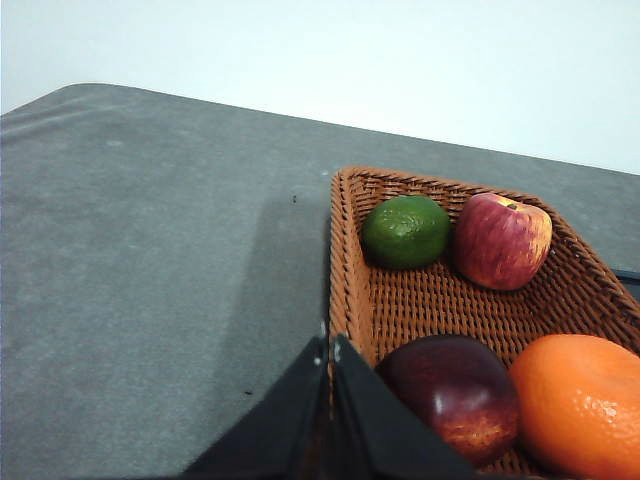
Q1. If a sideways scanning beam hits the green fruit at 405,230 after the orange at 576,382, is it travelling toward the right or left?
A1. Left.

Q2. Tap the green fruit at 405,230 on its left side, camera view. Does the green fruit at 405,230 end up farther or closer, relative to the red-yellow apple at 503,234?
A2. Closer.

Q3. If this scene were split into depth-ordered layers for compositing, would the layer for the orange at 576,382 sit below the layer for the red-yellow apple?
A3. No.

